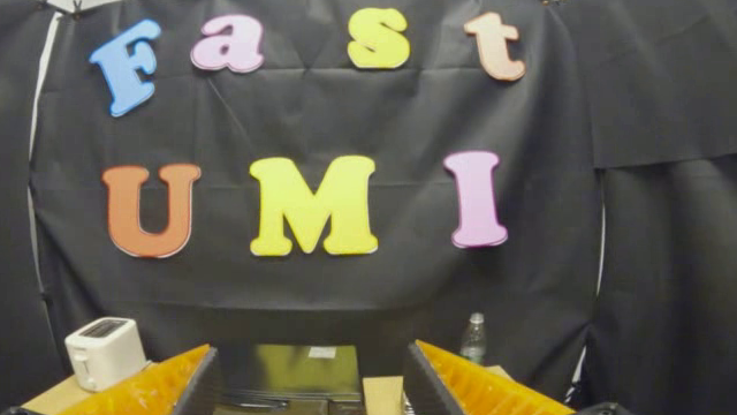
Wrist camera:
The camera is separated from the surface at x=252, y=179 by 39.7 inches.
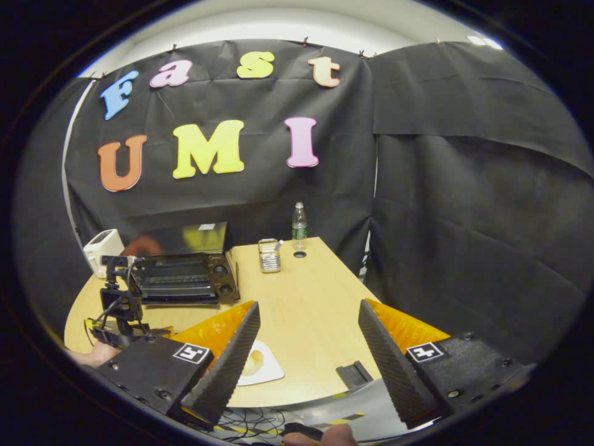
The camera is separated from the surface at x=210, y=94 by 29.1 inches.
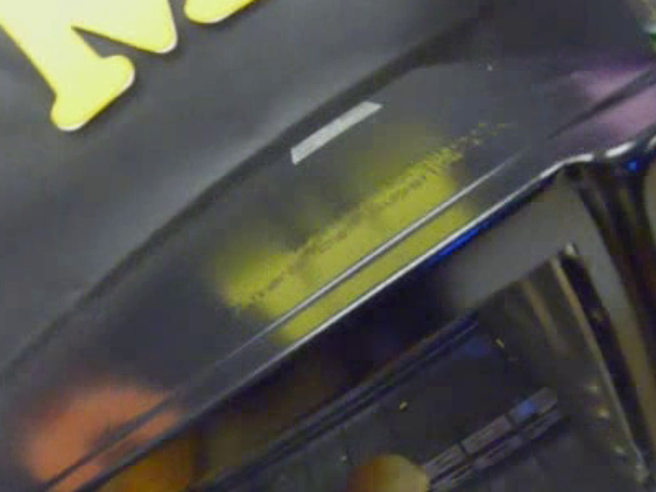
The camera is separated from the surface at x=227, y=40 by 22.2 inches.
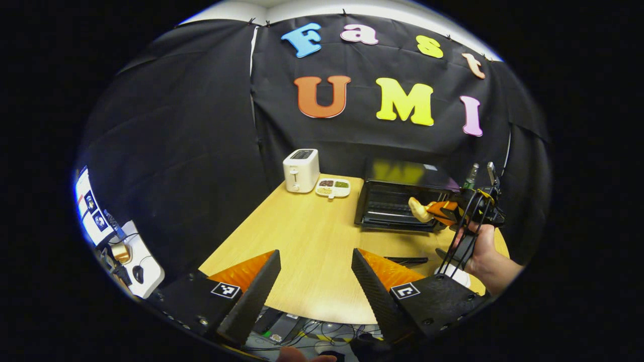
The camera is separated from the surface at x=411, y=218 by 17.8 inches.
